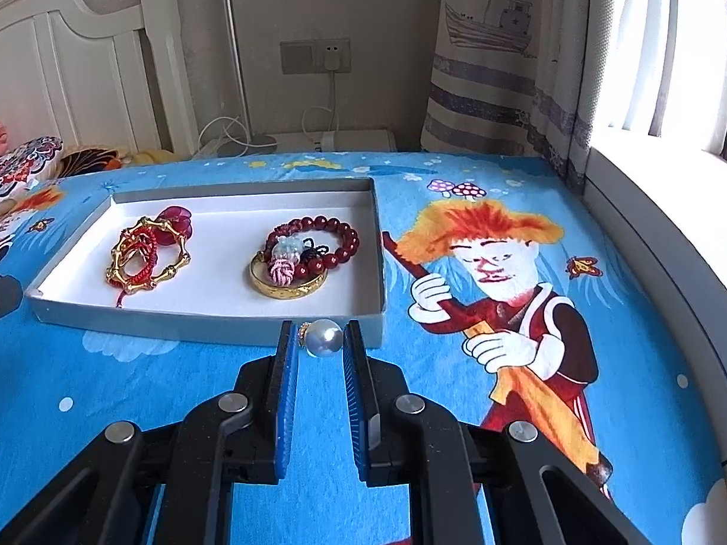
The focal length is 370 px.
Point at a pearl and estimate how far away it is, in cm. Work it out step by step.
Position in the image: (323, 335)
Endpoints: (323, 319), (323, 357)
Apparent size = 357 - 319 = 38 px
Actual size: about 1.3 cm
Distance = focal length * actual size / apparent size = 370 * 1.3 / 38 = 12.7 cm
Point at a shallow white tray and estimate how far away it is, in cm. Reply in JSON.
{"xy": [212, 303], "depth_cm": 26.4}
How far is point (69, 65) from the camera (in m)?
0.827
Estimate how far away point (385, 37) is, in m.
0.792
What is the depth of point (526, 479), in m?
0.048
